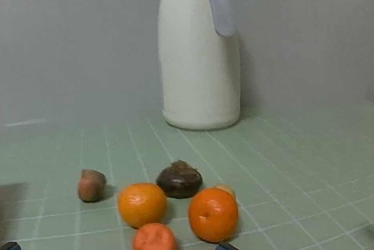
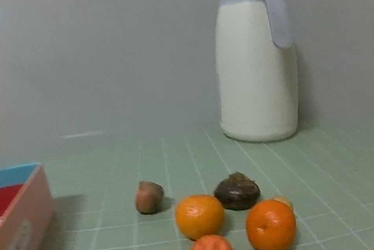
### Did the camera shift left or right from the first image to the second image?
left

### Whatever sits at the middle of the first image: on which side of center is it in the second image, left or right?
right

